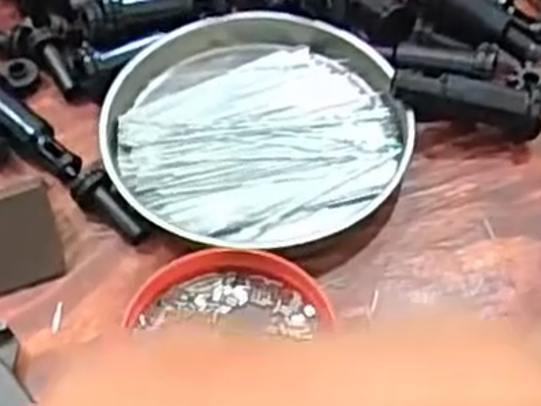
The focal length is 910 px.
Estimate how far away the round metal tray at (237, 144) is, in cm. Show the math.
Opposite edges: (98, 130), (416, 130)
Physical span ≈ 14.2 cm
Apparent span = 416 − 98 = 318 px
Depth = focal length × physical span ÷ apparent span = 910 × 14.2 ÷ 318 = 40.6 cm
